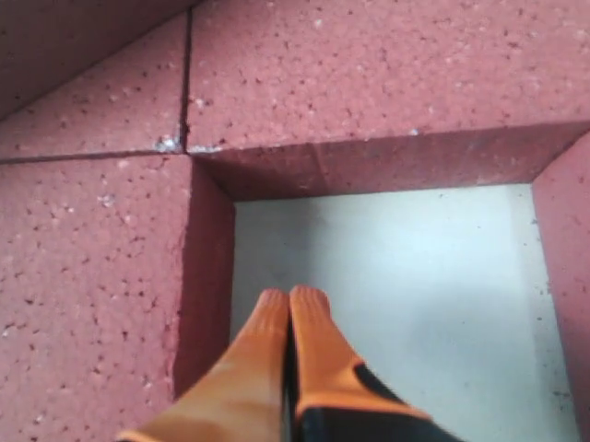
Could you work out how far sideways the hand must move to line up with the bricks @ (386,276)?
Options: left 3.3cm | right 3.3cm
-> right 3.3cm
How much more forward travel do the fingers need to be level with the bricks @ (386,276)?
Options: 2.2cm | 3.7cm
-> 3.7cm
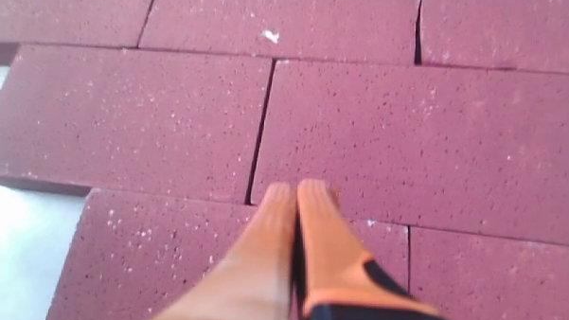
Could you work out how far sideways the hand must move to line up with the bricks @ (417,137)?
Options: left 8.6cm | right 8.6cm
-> right 8.6cm
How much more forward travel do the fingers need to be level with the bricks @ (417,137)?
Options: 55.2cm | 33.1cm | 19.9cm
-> 19.9cm
